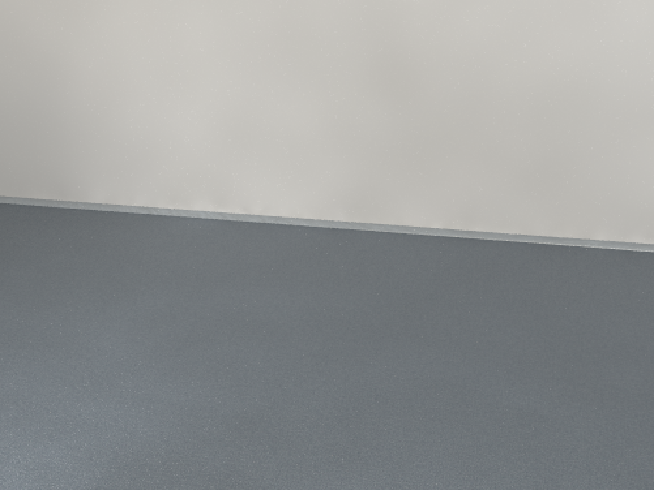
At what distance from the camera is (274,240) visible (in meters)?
6.02

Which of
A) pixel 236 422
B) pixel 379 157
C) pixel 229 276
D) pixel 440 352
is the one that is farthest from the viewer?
pixel 379 157

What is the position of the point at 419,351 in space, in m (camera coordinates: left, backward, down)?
(-0.39, -4.91, 0.45)

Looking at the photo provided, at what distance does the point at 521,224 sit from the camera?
19.9 ft

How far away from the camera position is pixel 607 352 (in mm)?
4942

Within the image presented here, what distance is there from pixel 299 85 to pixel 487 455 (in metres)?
2.49

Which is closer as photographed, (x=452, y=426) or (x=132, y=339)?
(x=452, y=426)

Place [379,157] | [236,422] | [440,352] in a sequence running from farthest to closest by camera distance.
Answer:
[379,157]
[440,352]
[236,422]

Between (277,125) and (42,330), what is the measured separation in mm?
1750

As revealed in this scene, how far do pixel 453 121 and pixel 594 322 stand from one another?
1.32 m

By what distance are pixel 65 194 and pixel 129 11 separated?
1.11m

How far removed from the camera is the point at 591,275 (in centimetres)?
568

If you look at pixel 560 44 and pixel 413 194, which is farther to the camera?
pixel 413 194

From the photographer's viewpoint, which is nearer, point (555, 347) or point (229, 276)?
point (555, 347)

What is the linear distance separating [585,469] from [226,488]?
127 centimetres

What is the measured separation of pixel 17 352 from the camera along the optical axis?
4.82 metres

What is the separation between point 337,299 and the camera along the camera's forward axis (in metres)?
5.38

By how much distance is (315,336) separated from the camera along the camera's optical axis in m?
5.02

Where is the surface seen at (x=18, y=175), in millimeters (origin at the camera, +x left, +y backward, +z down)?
(1718, -6419, -390)

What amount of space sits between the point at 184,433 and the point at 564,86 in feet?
8.81

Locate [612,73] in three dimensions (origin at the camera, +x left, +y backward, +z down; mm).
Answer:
(-1360, -5702, -812)

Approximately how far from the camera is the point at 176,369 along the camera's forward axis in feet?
15.5

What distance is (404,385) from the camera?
15.2ft
